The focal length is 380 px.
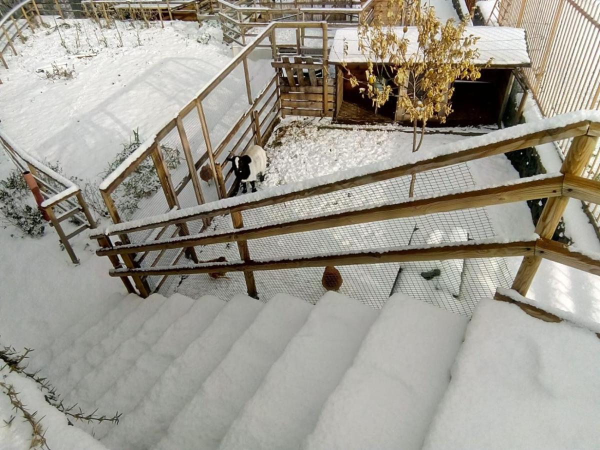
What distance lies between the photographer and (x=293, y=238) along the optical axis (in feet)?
15.4

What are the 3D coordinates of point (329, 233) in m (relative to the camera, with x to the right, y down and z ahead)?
(0.44, 0.13, 5.69)

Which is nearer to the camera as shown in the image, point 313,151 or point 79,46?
point 313,151

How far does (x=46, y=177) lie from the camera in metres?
6.92

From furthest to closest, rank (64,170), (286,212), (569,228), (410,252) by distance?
(64,170) > (286,212) > (569,228) > (410,252)

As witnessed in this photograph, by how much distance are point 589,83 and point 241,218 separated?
5.48 metres

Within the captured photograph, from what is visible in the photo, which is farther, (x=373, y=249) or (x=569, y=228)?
(x=569, y=228)

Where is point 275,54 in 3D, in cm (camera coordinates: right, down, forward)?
(-61, -419, 942)

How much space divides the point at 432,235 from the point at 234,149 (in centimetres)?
422

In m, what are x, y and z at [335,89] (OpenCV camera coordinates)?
(0.85, -3.23, 9.14)

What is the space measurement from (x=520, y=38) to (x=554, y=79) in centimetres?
213

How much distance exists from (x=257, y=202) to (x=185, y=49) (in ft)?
39.8

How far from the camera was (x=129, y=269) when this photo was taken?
14.5 ft

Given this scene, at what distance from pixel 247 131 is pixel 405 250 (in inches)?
241

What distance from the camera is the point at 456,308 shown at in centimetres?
332

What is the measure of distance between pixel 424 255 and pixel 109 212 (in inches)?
130

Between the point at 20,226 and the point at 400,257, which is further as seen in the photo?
the point at 20,226

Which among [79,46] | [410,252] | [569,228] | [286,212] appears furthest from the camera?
[79,46]

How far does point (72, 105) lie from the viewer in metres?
10.4

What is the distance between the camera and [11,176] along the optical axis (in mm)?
8062

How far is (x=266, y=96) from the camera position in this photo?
30.5 feet

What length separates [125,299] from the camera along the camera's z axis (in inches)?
191

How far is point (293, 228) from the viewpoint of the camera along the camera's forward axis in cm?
266
